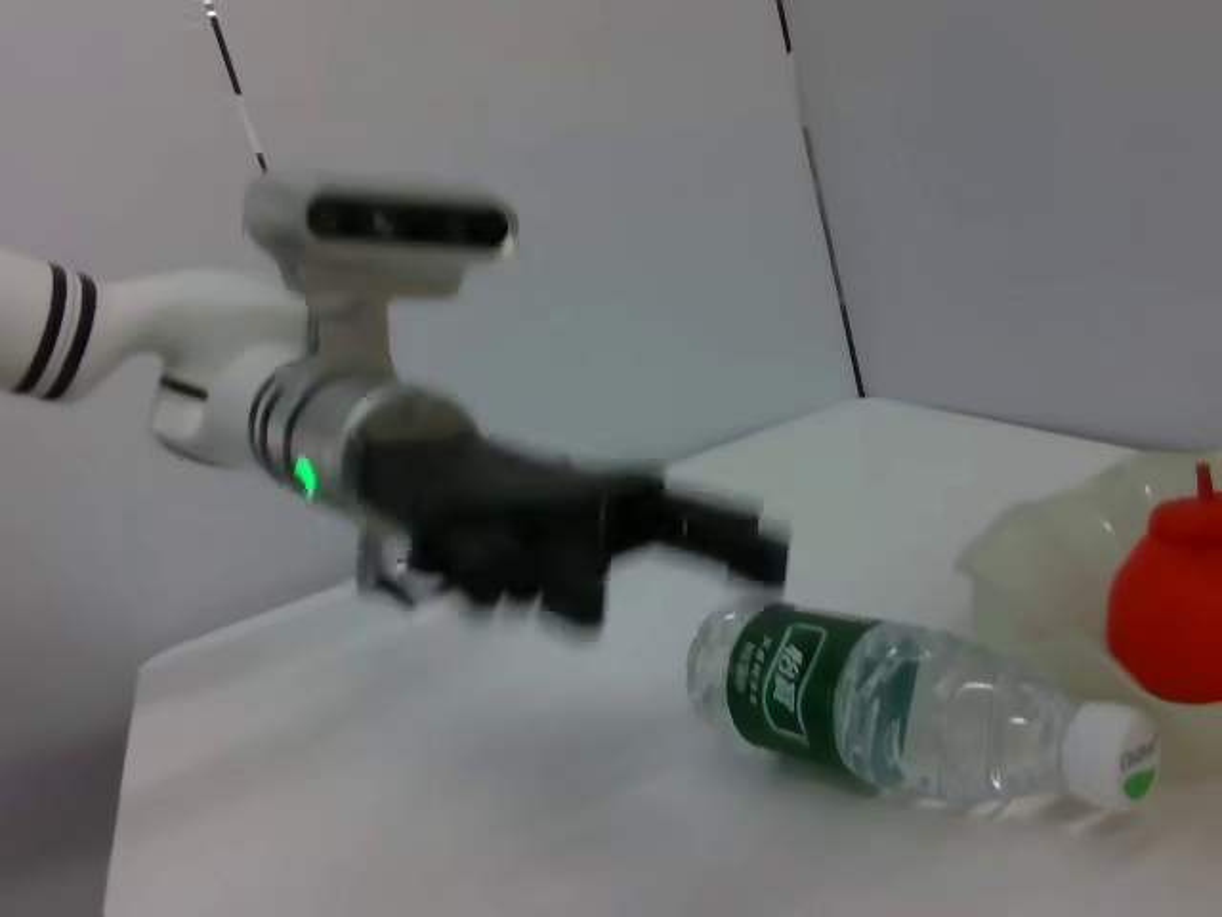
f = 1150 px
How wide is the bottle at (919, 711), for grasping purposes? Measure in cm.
6

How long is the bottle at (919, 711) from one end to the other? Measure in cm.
18

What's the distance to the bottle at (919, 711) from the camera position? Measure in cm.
39

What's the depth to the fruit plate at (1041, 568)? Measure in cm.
49

